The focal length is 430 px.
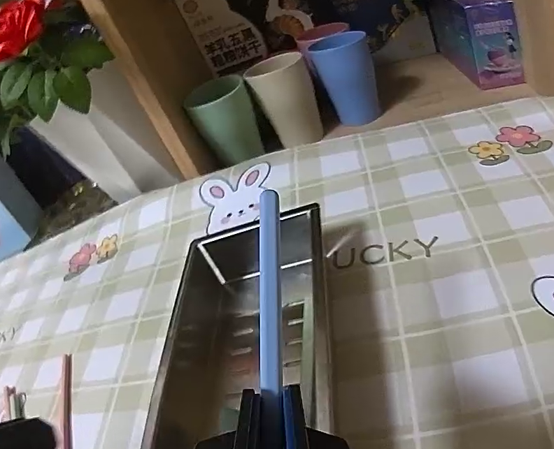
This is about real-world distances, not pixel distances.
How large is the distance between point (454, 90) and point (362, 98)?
0.131m

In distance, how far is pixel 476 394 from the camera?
0.605 feet

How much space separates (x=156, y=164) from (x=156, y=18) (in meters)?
0.180

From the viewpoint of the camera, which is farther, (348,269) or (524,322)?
(348,269)

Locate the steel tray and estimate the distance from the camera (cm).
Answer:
(317, 327), 20.4 cm

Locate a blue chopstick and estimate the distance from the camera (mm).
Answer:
(268, 285), 145 mm

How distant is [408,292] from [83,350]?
0.259 meters

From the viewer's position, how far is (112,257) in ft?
1.396

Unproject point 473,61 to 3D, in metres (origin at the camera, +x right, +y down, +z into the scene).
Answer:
(0.240, -0.213, 0.474)

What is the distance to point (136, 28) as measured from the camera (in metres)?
0.401

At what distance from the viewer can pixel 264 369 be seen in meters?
0.123

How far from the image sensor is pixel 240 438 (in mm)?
85

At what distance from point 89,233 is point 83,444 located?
0.297 m

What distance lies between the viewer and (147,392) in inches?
10.36

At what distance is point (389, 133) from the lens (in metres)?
0.415

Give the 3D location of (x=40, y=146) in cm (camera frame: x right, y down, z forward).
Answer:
(-41.6, -15.5, 68.6)

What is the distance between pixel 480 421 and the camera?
17.3 cm

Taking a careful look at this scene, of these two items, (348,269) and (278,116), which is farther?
(278,116)
